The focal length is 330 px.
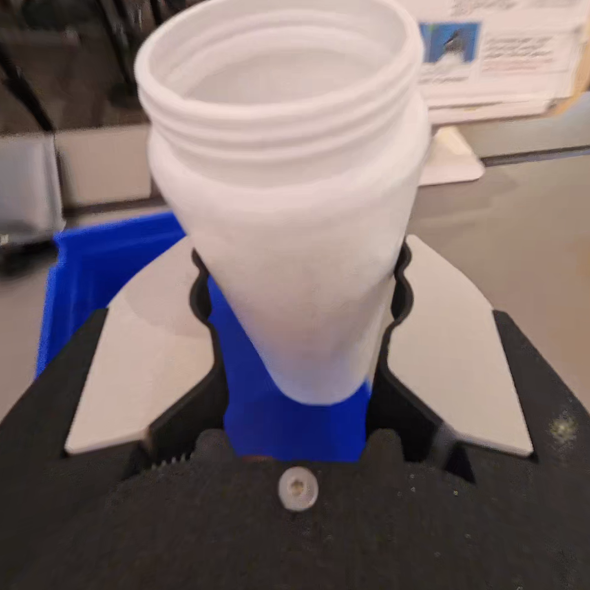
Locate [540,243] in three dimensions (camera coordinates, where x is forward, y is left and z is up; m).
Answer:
(0.432, -0.332, 0.072)

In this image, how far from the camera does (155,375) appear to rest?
73 millimetres

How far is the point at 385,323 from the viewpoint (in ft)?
1.206

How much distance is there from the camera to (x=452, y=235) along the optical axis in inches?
16.98

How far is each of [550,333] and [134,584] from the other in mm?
448

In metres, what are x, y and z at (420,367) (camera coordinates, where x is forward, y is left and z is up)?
(0.073, -0.027, -0.015)

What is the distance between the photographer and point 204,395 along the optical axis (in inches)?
2.83

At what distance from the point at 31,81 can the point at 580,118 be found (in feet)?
7.649

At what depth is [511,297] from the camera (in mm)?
390

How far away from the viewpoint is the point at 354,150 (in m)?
0.061

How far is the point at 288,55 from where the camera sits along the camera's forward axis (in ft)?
0.273

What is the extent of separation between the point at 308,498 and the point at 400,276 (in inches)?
2.60

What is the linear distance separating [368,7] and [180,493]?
0.344 feet

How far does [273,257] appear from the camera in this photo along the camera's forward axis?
79mm

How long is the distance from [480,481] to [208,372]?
0.054m

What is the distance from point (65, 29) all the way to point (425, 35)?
8.428 feet

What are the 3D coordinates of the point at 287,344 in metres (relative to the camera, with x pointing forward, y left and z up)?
(0.123, 0.003, -0.017)

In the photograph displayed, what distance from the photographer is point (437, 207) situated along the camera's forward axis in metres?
0.456
